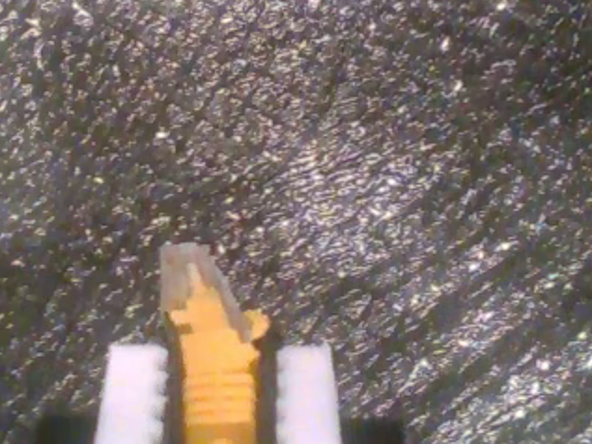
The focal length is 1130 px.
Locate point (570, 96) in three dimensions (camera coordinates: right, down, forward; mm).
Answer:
(71, -33, 297)

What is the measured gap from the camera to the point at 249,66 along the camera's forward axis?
0.961 ft

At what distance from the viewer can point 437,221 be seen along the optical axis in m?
0.295

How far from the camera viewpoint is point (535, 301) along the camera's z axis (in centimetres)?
29.6

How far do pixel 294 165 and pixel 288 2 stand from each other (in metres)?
0.043

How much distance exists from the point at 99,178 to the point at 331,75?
0.215 ft

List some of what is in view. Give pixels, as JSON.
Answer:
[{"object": "cable", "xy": [217, 433]}, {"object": "clear-grey plug", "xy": [193, 277]}]

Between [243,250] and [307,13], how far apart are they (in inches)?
2.51

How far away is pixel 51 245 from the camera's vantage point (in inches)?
11.45

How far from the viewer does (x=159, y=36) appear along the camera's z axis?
0.958 feet

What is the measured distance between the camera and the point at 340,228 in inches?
11.56

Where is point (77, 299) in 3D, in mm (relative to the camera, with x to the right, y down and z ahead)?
(-56, 20, 291)

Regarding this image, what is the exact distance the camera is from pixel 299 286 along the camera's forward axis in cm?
29.3

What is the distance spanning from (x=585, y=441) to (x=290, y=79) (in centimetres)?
11.7

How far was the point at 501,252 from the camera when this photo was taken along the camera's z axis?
0.296 meters
